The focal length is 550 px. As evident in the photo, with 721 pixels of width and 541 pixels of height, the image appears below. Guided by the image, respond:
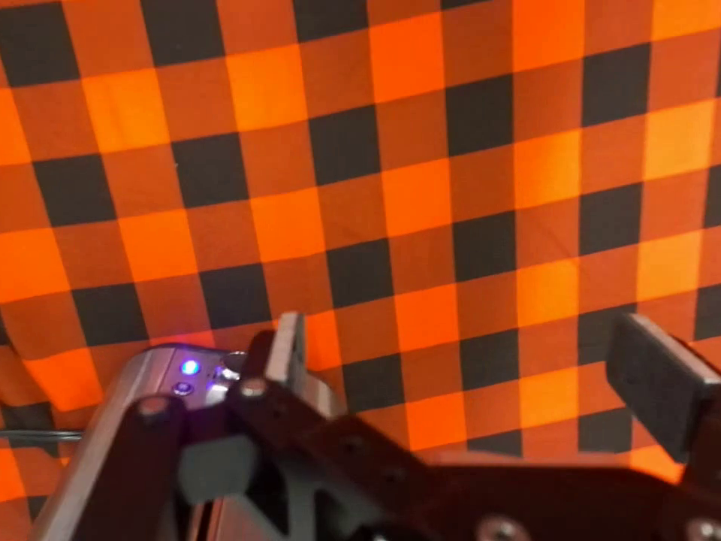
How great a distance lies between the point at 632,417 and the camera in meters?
0.391

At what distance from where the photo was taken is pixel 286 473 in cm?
9.8

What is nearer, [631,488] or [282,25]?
[631,488]

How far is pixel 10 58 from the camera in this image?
11.60 inches

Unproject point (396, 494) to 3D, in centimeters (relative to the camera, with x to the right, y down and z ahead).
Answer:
(0.5, 3.3, 8.1)

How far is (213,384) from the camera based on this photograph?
307 mm

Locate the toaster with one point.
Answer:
(121, 406)

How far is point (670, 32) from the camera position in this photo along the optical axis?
312mm

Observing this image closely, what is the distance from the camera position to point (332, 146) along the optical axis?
1.050ft

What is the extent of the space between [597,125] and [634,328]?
212 mm

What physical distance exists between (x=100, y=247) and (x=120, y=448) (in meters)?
0.265

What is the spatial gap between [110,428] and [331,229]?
0.162 meters

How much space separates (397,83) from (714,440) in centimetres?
25.8

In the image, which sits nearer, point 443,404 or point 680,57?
point 680,57

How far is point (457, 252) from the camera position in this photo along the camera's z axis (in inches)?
13.56

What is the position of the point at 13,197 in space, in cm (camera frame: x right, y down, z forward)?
(-20.1, -4.2, 31.6)

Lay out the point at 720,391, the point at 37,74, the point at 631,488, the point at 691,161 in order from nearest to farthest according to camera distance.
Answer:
the point at 631,488
the point at 720,391
the point at 37,74
the point at 691,161

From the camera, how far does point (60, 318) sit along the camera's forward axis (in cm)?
34.2
